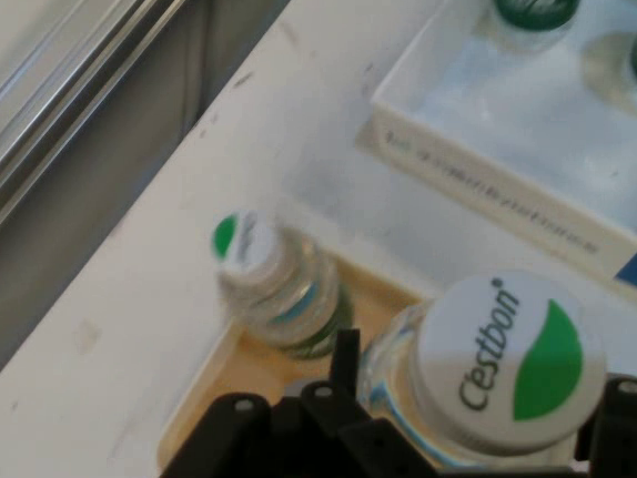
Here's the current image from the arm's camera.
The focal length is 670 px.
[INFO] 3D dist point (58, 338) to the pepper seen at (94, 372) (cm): not visible
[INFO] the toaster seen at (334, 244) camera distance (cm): not in view
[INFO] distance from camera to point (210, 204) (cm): 51
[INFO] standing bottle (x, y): (281, 283)
